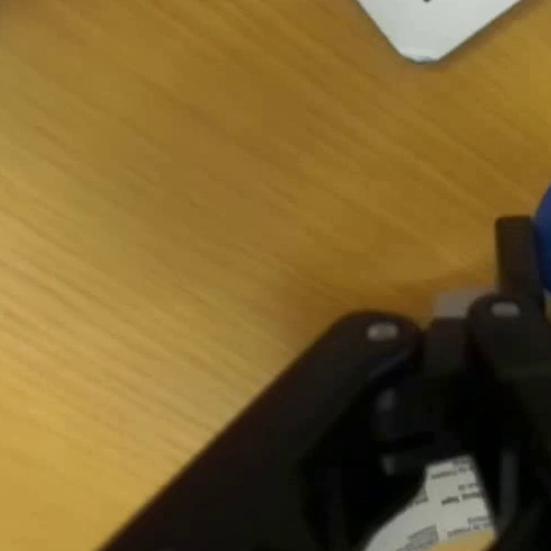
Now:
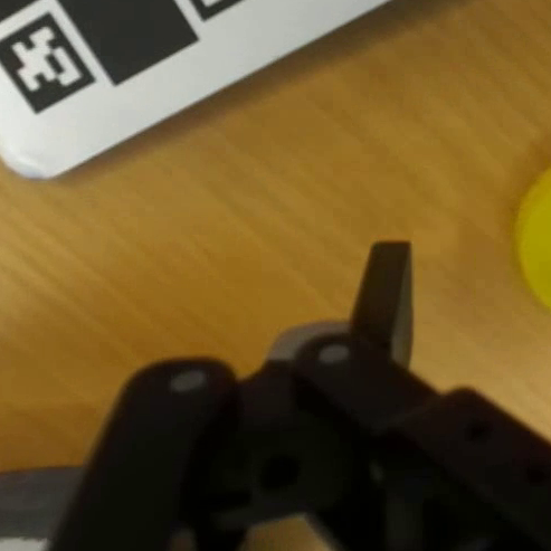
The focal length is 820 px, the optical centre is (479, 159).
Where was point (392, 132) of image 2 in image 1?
out of view
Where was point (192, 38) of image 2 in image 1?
out of view
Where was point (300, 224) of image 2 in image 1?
out of view
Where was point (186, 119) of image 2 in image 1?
out of view
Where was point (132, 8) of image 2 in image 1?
out of view
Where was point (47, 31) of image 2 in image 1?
out of view
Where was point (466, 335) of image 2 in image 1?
out of view
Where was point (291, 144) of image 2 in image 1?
out of view
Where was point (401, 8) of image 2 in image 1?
out of view
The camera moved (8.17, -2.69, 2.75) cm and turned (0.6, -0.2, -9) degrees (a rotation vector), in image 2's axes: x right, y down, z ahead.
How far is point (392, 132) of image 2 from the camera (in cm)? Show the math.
Same point in image 1: out of view, so can't triangulate
Depth by eye ≈ 16.7 cm
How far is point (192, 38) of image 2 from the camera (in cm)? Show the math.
Same point in image 1: out of view, so can't triangulate
Depth by eye ≈ 15.6 cm
